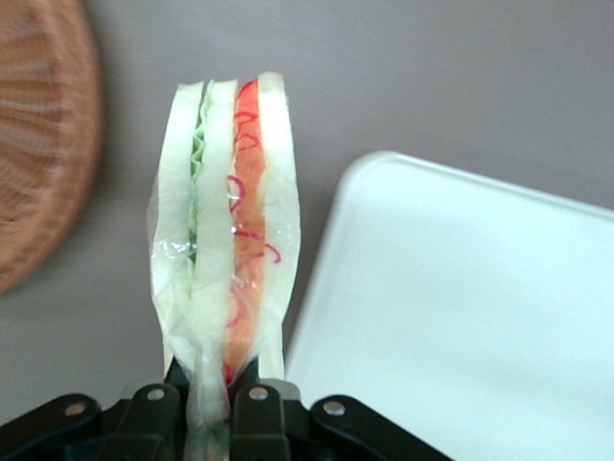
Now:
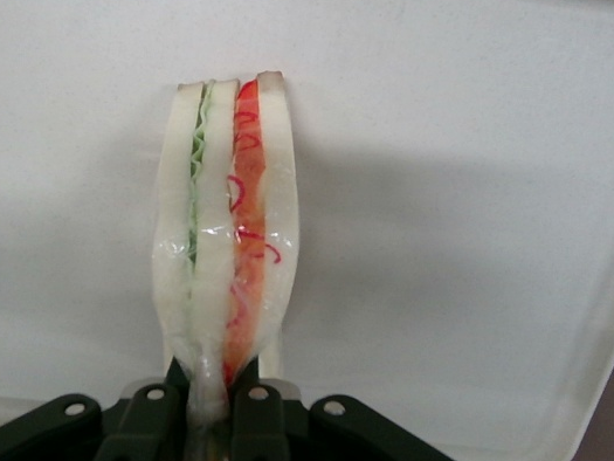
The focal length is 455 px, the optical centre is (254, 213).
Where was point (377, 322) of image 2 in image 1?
[576, 414]
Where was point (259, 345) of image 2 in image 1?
moved
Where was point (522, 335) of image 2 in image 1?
out of view
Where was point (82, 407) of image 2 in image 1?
on the gripper
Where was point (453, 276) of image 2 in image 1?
out of view
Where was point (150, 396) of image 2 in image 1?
on the gripper
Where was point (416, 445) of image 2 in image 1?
on the gripper
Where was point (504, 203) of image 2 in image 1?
out of view
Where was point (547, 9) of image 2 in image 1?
out of view
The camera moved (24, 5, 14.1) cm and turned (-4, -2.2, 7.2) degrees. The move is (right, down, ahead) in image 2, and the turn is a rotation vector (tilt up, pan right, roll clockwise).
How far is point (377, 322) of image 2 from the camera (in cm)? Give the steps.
In image 1: (576, 414)
Lens distortion: small
Without the rotation = (576, 414) rotated by (4, 2.2, -7.2) degrees = (615, 340)
Disparity in x = 615 − 377 = 238 px
Pixels from centre = 615 − 254 = 361 px
Depth = (focal length × move right − pixels from centre × move ahead) / disparity = (455 × 24 − 361 × 14.1) / 238 = (10920 − 5090.1) / 238 = 5829.9 / 238 = 24.5 cm
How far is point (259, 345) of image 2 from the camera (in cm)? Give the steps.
In image 1: it moved, so can't triangulate
Depth by eye ≈ 13.3 cm
